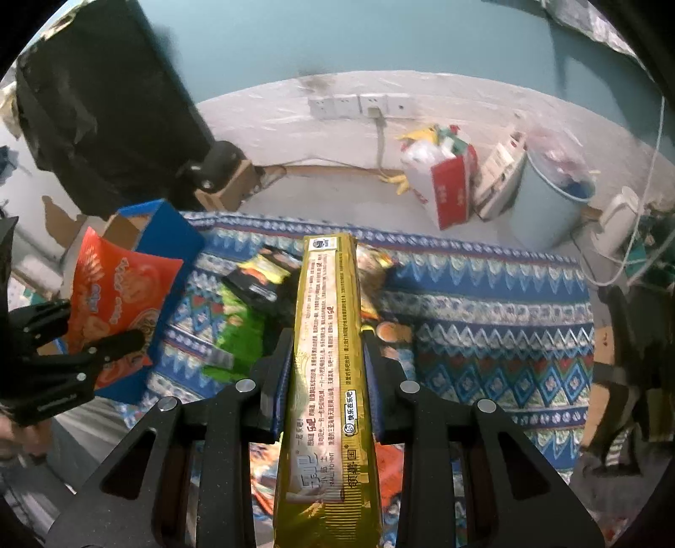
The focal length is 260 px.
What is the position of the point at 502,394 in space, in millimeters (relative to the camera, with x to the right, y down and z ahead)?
(196, 136, 219)

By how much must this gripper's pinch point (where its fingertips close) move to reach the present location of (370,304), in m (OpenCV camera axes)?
(0.047, -0.002, 0.152)

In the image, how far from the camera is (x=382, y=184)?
895 millimetres

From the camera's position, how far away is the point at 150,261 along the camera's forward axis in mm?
162

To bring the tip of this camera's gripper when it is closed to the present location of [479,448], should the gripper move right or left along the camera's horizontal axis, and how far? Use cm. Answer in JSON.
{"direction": "right", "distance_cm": 4.2}

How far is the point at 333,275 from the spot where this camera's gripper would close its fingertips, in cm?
3.8

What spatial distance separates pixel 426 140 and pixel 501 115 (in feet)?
0.869

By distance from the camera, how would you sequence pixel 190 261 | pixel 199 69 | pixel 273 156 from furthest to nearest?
pixel 273 156 > pixel 199 69 > pixel 190 261

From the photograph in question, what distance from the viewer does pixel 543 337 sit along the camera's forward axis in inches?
8.81

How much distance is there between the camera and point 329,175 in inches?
38.50

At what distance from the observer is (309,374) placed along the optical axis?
0.097m

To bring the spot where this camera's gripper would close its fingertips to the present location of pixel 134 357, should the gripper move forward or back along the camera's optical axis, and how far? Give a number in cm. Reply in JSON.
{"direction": "forward", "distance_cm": 3.2}

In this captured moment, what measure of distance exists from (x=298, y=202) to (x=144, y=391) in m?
0.813

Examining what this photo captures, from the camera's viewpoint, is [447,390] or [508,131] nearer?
[447,390]

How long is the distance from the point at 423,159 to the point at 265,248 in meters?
0.453

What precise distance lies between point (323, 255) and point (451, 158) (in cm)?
56.5

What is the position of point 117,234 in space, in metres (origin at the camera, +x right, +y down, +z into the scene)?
(-0.445, -0.082, 0.419)

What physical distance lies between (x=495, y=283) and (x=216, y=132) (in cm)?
114.0

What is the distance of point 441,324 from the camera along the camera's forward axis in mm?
280

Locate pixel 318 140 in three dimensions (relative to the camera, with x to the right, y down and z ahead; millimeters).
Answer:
(-30, -485, 867)

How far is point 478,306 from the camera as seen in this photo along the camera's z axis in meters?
0.271

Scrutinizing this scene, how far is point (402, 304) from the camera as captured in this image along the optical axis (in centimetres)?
30.3

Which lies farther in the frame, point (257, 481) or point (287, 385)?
point (257, 481)

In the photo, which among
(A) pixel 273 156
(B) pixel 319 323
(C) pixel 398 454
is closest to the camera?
(B) pixel 319 323

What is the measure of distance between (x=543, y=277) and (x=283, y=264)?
33.9 centimetres

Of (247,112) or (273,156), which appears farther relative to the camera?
(273,156)

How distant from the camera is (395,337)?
0.865 ft
